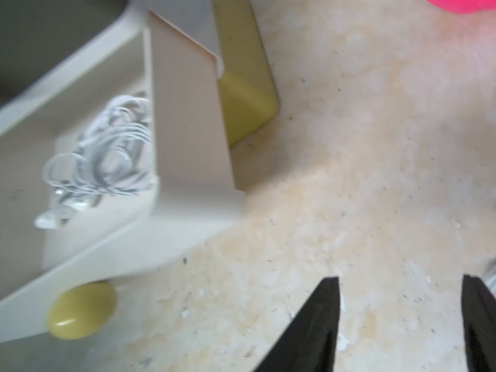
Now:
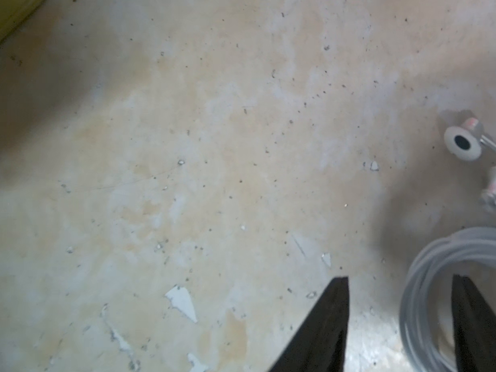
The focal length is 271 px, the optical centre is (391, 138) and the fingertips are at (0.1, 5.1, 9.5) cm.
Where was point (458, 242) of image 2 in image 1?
out of view
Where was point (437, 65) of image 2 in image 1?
[494, 174]
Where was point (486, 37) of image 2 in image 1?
out of view
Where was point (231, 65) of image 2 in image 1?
[377, 162]
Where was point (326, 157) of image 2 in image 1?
[430, 218]
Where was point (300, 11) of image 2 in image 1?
[418, 137]
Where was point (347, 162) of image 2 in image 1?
[442, 222]
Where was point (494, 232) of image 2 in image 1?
out of view
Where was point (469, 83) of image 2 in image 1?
out of view
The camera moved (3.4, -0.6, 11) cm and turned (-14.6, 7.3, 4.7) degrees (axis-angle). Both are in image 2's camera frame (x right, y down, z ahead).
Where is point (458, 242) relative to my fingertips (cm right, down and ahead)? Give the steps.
Same point in image 1: out of view, so can't triangulate
Depth by eye ≈ 10.6 cm
Right of the camera ≈ 2.6 cm
Down from the camera ≈ 3.8 cm
Offset = (right, down, depth) - fingertips = (2.6, 3.8, 10.6) - (0.1, 5.1, 9.5) = (2.5, -1.3, 1.1) cm
Would closing now pinch that exact spot? no
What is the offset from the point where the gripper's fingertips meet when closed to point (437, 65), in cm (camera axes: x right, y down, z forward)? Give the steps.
Same point in image 1: (494, 174)
Lens distortion: small, but non-square pixels can throw off triangulation
Depth by eye ≈ 11.6 cm
Right of the camera ≈ 1.9 cm
Down from the camera ≈ -2.9 cm
Offset = (right, down, depth) - fingertips = (1.9, -2.9, 11.6) - (0.1, 5.1, 9.5) = (1.8, -8.0, 2.1) cm
Would closing now pinch that exact spot? no
